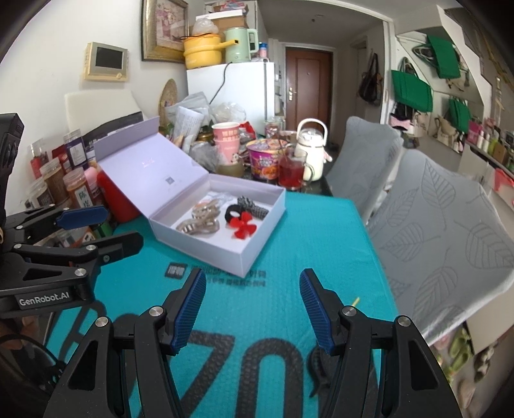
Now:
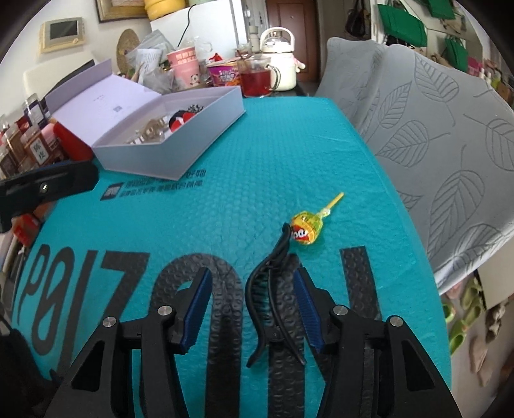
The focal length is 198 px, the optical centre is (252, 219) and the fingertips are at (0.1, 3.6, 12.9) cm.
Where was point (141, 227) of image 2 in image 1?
[221, 314]
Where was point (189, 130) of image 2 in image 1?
[255, 240]
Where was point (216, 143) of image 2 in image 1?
[267, 244]
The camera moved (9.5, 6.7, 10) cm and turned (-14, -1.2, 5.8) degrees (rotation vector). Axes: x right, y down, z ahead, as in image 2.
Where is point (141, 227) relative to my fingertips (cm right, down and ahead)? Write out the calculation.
In image 1: (221, 314)
Lens distortion: too large to triangulate
Depth by eye ≈ 19.8 cm
Right of the camera ≈ -12.5 cm
Down from the camera ≈ 0.9 cm
Offset = (right, down, depth) − fingertips = (-12.5, 0.9, 19.8) − (0.1, 3.6, 12.9) = (-12.6, -2.7, 6.9) cm
Would closing now pinch that exact spot? no
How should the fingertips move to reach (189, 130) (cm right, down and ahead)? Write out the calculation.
In image 1: (255, 240)
Lens distortion: too large to triangulate
Depth by eye ≈ 23.4 cm
Right of the camera ≈ -8.3 cm
Down from the camera ≈ -11.7 cm
Offset = (right, down, depth) − fingertips = (-8.3, -11.7, 23.4) − (0.1, 3.6, 12.9) = (-8.4, -15.3, 10.5) cm
Would closing now pinch that exact spot? no
